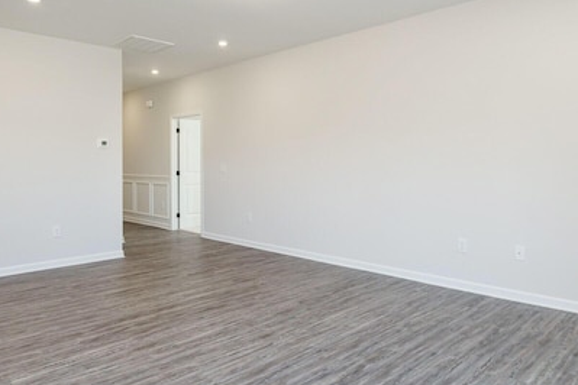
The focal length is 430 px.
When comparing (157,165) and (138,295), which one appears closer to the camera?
(138,295)

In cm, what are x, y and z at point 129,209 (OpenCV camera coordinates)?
(-345, 33, 947)

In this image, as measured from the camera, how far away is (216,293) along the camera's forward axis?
437 cm

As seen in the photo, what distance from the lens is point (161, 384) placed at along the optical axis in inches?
103

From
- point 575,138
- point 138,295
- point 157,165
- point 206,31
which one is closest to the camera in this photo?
point 575,138

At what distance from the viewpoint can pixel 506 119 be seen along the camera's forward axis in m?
4.03

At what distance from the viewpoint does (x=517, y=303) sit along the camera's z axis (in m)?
4.02

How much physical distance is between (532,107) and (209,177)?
4952mm

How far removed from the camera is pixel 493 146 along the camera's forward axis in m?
4.13

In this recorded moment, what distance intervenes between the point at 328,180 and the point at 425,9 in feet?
7.63

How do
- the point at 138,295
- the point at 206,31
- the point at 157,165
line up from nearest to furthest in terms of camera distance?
the point at 138,295 < the point at 206,31 < the point at 157,165

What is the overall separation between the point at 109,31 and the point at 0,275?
3.08 m

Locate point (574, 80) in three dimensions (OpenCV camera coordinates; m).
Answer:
(2.41, -0.96, 3.61)

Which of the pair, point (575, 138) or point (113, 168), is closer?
point (575, 138)

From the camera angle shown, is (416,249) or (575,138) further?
(416,249)

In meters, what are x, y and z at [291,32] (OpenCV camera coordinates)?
(0.03, -1.97, 5.19)

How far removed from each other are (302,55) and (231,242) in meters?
3.10

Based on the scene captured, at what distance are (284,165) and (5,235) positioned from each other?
11.5 ft

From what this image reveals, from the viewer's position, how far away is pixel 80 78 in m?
5.55

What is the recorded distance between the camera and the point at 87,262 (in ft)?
18.8

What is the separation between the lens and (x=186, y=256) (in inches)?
237

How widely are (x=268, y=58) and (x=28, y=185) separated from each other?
3547 mm

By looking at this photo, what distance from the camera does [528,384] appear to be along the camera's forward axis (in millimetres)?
2616
